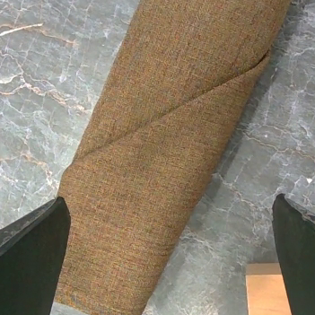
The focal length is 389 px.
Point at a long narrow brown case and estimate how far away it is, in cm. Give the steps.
Position in the image: (181, 108)
Opposite edges: (104, 85), (227, 142)
Size in the image = √((227 − 104)² + (142 − 85)²) = 136 px
Real size ≈ 7.8 cm
Depth = focal length × real size ÷ size in the image = 389 × 7.8 ÷ 136 = 22.3 cm
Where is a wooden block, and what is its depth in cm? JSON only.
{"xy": [267, 292], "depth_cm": 21.2}
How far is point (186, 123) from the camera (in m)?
0.212
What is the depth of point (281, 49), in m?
0.233
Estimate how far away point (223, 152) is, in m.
0.241
